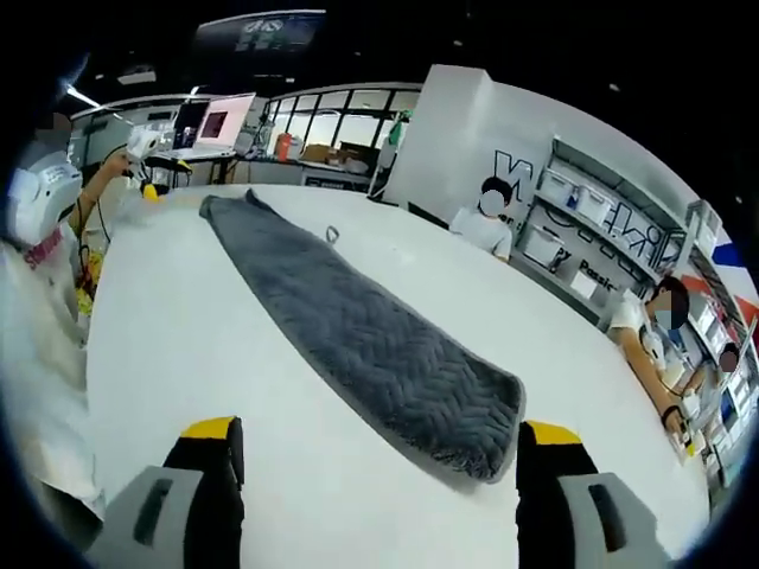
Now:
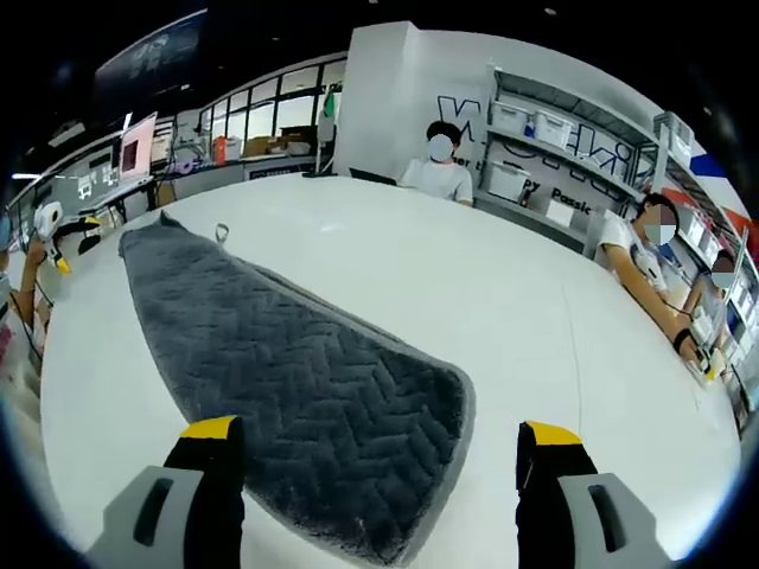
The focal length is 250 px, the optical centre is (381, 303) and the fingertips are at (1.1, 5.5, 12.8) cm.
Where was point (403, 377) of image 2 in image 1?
[482, 376]
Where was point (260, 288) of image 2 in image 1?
[373, 292]
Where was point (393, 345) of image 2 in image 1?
[473, 355]
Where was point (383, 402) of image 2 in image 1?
[471, 388]
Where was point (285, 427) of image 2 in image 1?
[416, 391]
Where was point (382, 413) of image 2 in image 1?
[472, 394]
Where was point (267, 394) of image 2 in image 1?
[399, 368]
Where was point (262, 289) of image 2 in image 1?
[375, 293]
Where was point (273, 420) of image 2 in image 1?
[407, 385]
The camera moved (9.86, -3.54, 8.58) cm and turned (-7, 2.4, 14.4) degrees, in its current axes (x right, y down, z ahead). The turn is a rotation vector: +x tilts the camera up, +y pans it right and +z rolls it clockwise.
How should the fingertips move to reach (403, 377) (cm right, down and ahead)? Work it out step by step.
Match in image 1: (482, 376)
Lens distortion: too large to triangulate
Depth ~ 18.3 cm
Right of the camera ~ 1.7 cm
Down from the camera ~ 5.6 cm
Offset = (right, down, depth) - fingertips = (1.7, 5.6, 18.3) - (1.1, 5.5, 12.8) = (0.6, 0.1, 5.5) cm
Would the fingertips close on that exact spot? no
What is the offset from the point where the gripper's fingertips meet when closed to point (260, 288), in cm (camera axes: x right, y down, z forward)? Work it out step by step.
Match in image 1: (373, 292)
Lens distortion: too large to triangulate
Depth ~ 24.8 cm
Right of the camera ~ -13.2 cm
Down from the camera ~ -1.7 cm
Offset = (right, down, depth) - fingertips = (-13.2, -1.7, 24.8) - (1.1, 5.5, 12.8) = (-14.3, -7.2, 12.0) cm
Would the fingertips close on that exact spot? no
